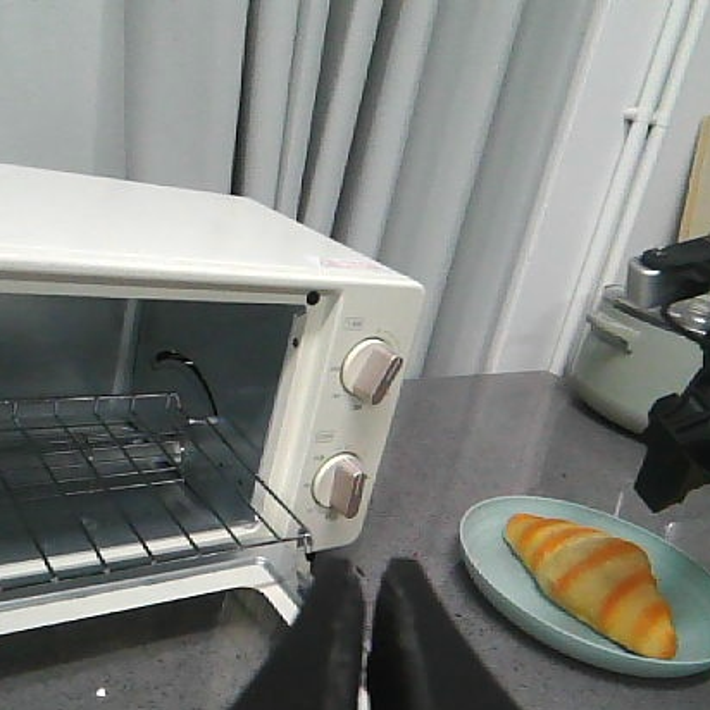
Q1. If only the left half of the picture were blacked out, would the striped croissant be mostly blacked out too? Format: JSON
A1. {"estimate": "no"}

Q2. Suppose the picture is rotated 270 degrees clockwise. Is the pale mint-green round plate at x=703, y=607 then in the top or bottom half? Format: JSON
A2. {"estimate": "top"}

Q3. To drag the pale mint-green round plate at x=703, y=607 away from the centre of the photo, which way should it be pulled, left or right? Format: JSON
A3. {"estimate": "right"}

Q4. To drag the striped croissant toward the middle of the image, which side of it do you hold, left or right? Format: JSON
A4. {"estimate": "left"}

